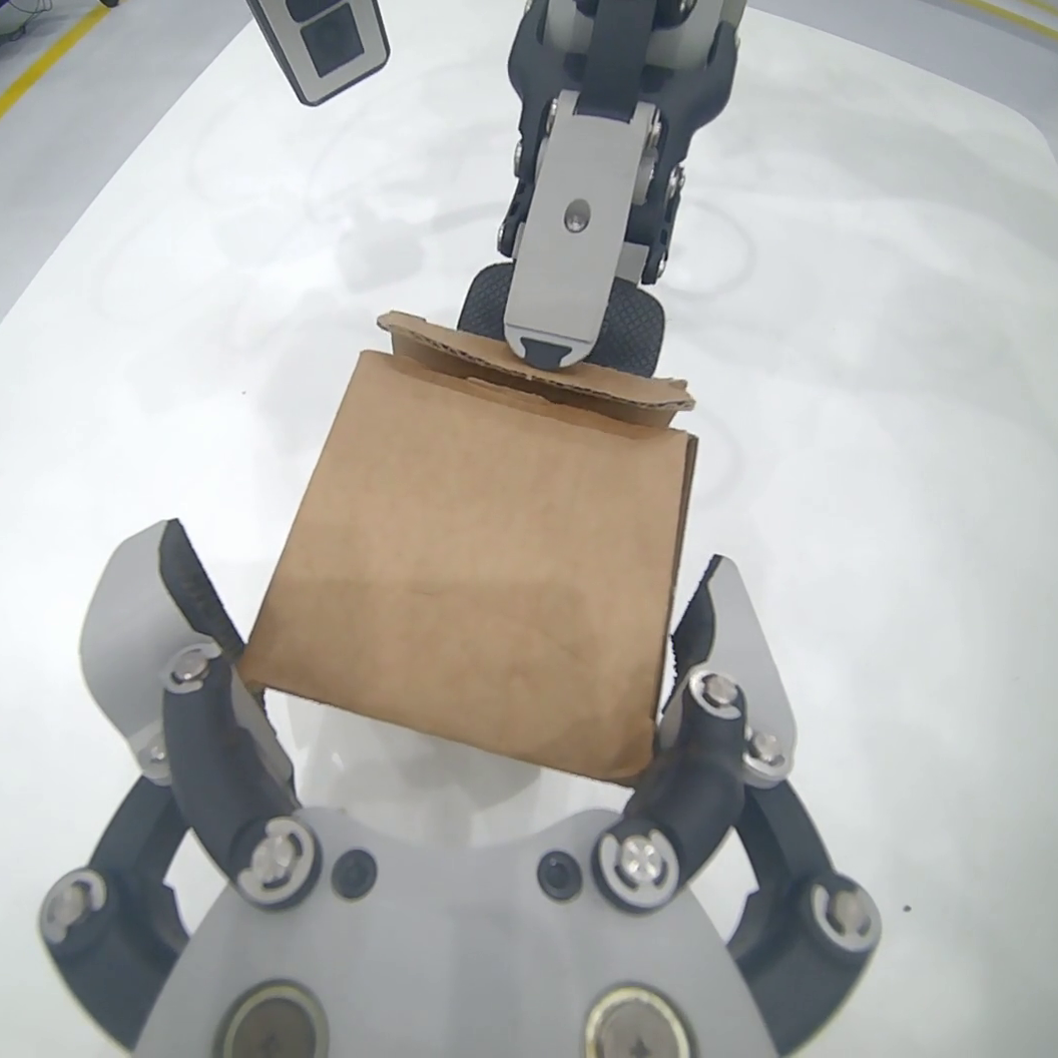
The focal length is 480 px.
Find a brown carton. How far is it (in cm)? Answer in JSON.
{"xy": [476, 571], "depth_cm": 9.8}
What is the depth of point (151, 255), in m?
0.228
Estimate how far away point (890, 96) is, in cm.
30.1
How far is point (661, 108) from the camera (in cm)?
9.4
